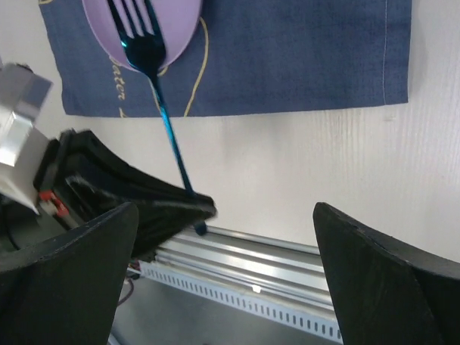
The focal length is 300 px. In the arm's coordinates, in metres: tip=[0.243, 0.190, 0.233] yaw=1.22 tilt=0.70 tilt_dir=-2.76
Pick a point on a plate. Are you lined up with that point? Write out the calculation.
Plate: pixel (175, 0)
Going straight down, the gripper lands at: (324, 121)
Gap right in the image ≈ -0.194 m
Gap up in the image ≈ 0.130 m
Image right, in the arm's axes = (cos(yaw), sin(yaw)) = (cos(1.22), sin(1.22)) = (0.344, 0.939)
Image up, in the arm's axes = (-sin(yaw), cos(yaw)) = (-0.939, 0.344)
Move = gap right × image right + gap up × image up = -0.194 × (0.344, 0.939) + 0.130 × (-0.939, 0.344) = (-0.189, -0.137) m
New position = tip + move = (0.243, 0.190) + (-0.189, -0.137) = (0.054, 0.053) m
Length of the move = √((-0.189)² + (-0.137)²) = 0.233 m
Lined up (within 0.02 m)? 0.233 ≥ 0.02, so no
